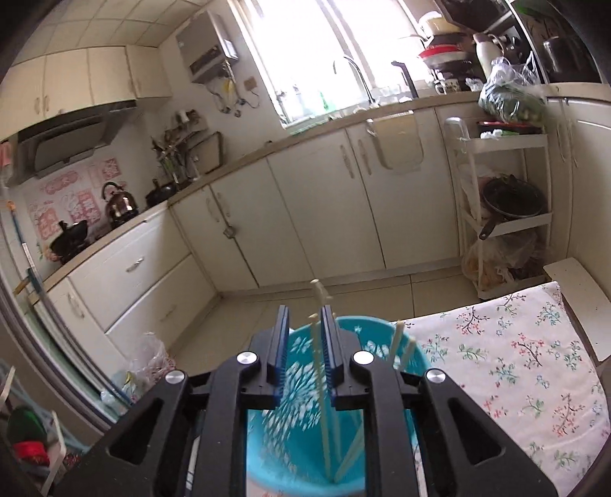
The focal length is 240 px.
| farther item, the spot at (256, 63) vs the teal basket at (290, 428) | spot at (256, 63) |
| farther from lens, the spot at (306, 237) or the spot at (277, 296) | spot at (277, 296) |
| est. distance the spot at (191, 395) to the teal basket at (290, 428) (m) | 0.16 |
